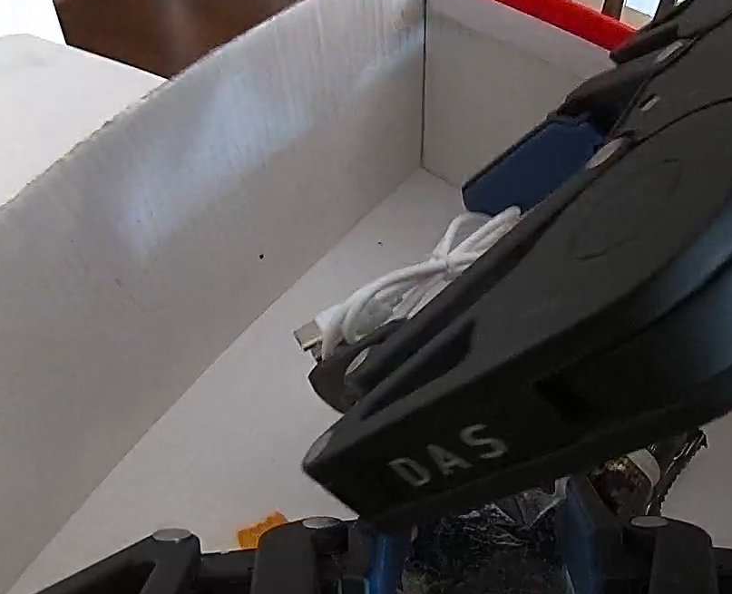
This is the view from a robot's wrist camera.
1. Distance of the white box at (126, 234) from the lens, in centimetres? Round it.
From the viewpoint of this photo, the white box at (126, 234) is 18 centimetres away.
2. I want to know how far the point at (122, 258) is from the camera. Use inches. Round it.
The estimated depth of the point at (122, 258) from the camera is 7 inches.
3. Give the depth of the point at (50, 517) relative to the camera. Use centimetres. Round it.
The camera is separated from the point at (50, 517) by 20 centimetres.
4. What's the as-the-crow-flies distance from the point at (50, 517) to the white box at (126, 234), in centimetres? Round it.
Taking depth into account, the point at (50, 517) and the white box at (126, 234) are 10 centimetres apart.
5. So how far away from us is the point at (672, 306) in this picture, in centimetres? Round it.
The camera is separated from the point at (672, 306) by 6 centimetres.
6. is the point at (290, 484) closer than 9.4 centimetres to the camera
no
